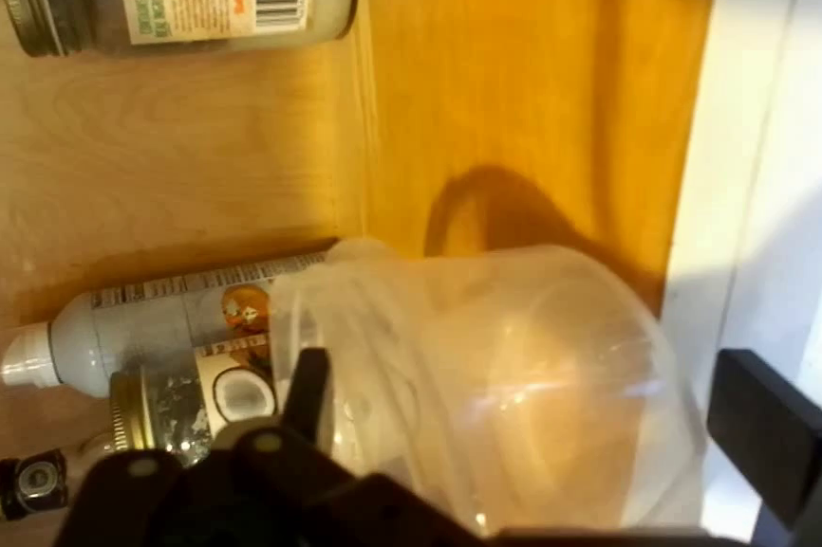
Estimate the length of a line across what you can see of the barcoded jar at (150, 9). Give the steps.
True span ≈ 13.9 cm
Opposite edges: (6, 8), (354, 11)
Span in pixels = √((354 - 6)² + (11 - 8)²) = 348 px
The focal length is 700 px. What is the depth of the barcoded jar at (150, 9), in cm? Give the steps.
Depth = focal length × true span / span in pixels = 700 × 13.9 / 348 = 28.0 cm
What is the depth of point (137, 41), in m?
0.285
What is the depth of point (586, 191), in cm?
17.7
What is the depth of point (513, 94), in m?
0.202
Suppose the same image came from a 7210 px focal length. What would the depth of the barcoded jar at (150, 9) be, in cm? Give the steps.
Depth = focal length × true span / span in pixels = 7210 × 13.9 / 348 = 288.0 cm
